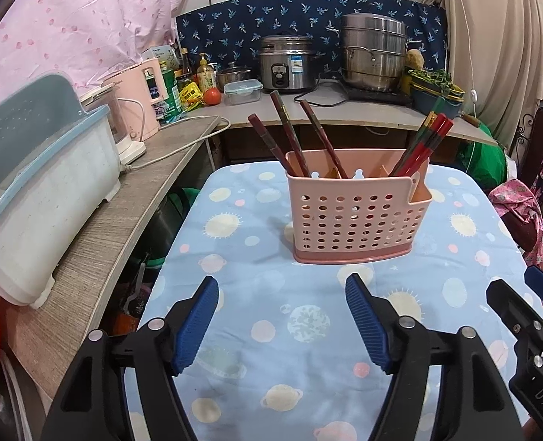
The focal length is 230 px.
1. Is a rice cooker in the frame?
yes
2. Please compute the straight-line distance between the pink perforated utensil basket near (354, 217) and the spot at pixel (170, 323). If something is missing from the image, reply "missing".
The estimated distance from the spot at pixel (170, 323) to the pink perforated utensil basket near (354, 217) is 230mm.
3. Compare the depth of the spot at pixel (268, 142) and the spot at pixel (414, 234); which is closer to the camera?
Out of the spot at pixel (268, 142) and the spot at pixel (414, 234), closest to the camera is the spot at pixel (268, 142).
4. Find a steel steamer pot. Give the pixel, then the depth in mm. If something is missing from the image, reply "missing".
(373, 57), 606mm
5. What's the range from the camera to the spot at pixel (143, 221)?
From where the picture was taken, the spot at pixel (143, 221) is about 338mm away.
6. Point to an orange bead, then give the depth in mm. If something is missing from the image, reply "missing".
missing
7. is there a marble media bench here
no
